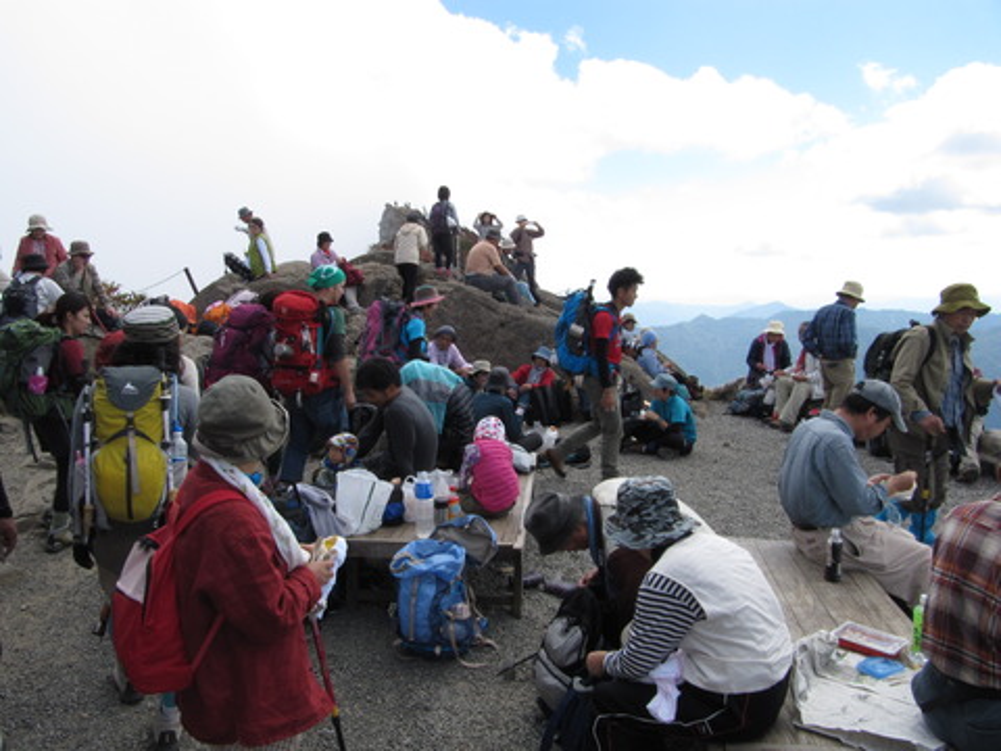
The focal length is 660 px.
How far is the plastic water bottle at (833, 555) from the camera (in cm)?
405.5
